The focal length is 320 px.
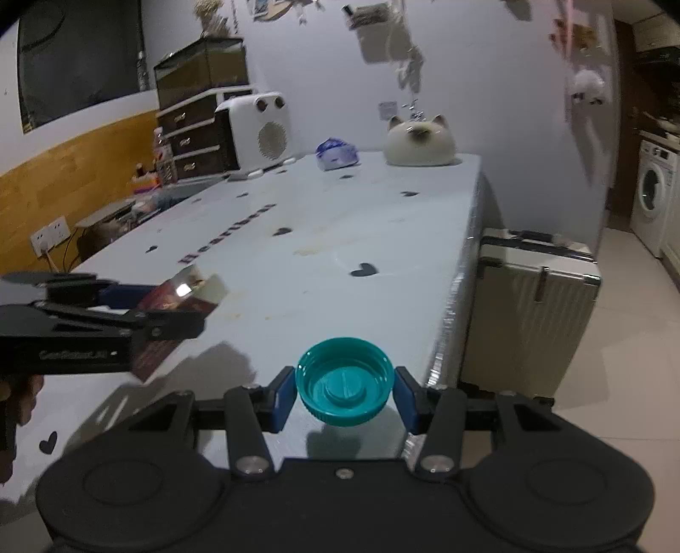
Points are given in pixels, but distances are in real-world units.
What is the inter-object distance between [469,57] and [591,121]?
376 mm

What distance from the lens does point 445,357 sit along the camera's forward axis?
0.225 m

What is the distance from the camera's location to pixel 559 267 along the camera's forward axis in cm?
65.0

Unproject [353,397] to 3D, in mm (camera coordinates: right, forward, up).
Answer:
(2, 128, -42)

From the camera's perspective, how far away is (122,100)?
0.892 meters

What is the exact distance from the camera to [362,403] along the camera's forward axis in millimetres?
130

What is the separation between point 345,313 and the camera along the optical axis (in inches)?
10.45

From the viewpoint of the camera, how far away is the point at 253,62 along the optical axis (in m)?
0.856

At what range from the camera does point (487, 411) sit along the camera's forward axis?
0.085 metres

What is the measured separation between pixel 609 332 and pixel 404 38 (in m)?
1.461

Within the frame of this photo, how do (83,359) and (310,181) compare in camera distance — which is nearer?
(83,359)

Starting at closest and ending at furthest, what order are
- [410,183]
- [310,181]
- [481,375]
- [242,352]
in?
[242,352], [410,183], [310,181], [481,375]

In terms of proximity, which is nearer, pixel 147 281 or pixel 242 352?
pixel 242 352

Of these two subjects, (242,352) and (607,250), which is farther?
(607,250)

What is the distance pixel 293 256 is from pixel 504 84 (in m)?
0.750

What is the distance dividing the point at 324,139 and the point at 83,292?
936 millimetres

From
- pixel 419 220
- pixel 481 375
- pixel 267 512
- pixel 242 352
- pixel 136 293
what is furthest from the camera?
pixel 481 375

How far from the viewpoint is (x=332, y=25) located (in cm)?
69.8

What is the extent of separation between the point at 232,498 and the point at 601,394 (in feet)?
4.360

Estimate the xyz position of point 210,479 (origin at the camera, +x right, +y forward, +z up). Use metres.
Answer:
(-0.026, 0.048, -0.034)

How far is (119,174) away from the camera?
0.990 m

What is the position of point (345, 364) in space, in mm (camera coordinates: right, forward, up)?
(-1, 147, -32)

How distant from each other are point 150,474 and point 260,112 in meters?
0.896
